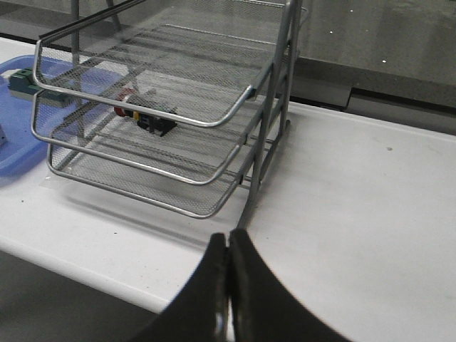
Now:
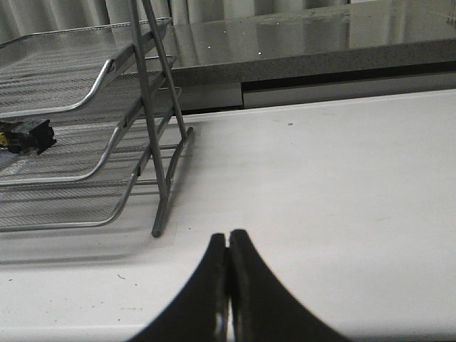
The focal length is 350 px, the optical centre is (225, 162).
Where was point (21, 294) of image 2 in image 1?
[122, 250]
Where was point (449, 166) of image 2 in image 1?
out of view
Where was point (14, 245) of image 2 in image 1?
[120, 197]
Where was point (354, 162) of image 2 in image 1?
[443, 221]
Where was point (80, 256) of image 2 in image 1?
[172, 230]
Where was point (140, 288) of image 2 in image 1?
hidden
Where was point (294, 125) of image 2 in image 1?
[393, 152]
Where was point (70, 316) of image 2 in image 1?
[159, 287]
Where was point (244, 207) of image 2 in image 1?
[321, 234]
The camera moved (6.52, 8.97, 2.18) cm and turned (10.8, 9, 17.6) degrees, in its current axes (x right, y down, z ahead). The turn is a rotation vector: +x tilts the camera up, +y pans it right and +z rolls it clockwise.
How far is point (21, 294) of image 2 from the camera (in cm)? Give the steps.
Match in image 1: (122, 250)
Lens distortion: small
Corrected for the turn = (122, 250) rotated by (-10.8, -9, -17.6) degrees = (96, 372)
Shift in y = 372 - 294 = 78 px
Pixels from centre = 372 - 162 = 210 px
Depth = (focal length × move down - pixels from centre × move ahead) / shift = (350 × 8.97 - 210 × 2.18) / 78 = (3139.5 - 457.8) / 78 = 2681.7 / 78 = 34.4 cm
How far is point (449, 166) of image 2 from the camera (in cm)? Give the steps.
Match in image 1: out of view, so can't triangulate
Depth by eye ≈ 44.5 cm
